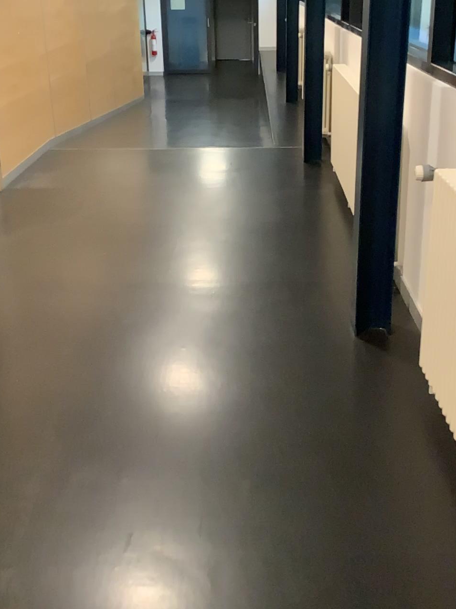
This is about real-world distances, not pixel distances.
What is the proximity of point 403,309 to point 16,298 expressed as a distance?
1.82 meters

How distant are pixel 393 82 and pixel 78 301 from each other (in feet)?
5.76

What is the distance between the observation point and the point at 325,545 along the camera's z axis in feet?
6.83

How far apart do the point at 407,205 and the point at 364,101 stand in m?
0.47

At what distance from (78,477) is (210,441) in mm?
435

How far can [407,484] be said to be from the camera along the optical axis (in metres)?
2.30

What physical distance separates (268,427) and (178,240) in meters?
1.96

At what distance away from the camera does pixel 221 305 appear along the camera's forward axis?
3.53 m

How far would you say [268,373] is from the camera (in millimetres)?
2955

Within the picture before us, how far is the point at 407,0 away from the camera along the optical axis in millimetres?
2968

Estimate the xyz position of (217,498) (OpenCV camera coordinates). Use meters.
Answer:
(-0.03, 0.57, 2.28)

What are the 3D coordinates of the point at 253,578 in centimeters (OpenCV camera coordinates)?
(7, 69, 199)

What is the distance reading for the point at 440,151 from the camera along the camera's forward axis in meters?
2.88

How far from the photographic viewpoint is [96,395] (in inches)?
112

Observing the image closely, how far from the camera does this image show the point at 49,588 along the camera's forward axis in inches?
78.4

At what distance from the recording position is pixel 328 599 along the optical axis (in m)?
1.92

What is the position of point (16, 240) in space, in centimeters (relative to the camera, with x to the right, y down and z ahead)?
(-123, -37, 447)
